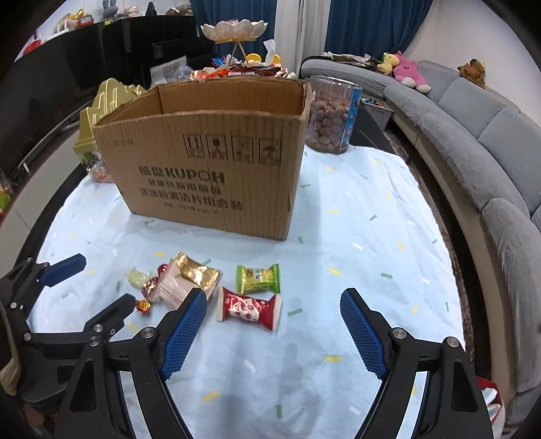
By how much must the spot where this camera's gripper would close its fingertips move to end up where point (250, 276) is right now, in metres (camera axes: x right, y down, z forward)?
(-0.025, 0.008, 0.079)

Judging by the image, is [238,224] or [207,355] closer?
[207,355]

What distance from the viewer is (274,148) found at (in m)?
0.15

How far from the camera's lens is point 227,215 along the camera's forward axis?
0.730ft

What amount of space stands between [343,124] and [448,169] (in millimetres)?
813

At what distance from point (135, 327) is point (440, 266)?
0.40 m

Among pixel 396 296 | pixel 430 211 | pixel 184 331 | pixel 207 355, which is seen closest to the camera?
pixel 184 331

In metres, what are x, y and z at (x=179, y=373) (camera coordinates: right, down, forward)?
(-0.090, 0.135, 0.150)

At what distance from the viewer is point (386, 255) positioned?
238 mm

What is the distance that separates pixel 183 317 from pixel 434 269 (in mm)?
301

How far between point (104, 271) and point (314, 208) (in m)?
0.30

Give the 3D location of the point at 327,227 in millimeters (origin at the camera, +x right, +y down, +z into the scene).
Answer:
(69, -7, 263)

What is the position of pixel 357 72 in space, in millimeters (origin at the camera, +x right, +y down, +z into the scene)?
(737, -1402, 1311)

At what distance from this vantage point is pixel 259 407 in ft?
0.45

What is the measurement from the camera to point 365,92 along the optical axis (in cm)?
139.2

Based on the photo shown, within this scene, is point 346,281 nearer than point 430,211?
Yes

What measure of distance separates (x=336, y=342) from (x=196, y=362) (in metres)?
0.14

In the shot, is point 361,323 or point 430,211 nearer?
point 361,323

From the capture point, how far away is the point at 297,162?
16.1cm

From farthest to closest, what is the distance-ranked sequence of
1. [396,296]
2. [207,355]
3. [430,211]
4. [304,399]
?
[430,211] → [396,296] → [207,355] → [304,399]

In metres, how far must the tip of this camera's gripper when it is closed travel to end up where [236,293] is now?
0.09

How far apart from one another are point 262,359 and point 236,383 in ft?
0.11

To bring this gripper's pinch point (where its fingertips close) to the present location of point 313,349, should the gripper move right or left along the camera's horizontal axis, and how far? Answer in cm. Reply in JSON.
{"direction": "right", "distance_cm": 3.7}

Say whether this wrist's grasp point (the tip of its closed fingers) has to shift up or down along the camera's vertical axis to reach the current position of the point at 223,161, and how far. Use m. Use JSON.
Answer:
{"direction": "up", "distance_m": 0.096}

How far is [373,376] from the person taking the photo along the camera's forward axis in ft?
0.50

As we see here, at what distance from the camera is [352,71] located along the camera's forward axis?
1.31 m

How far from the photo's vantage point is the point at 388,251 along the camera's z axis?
24.2cm
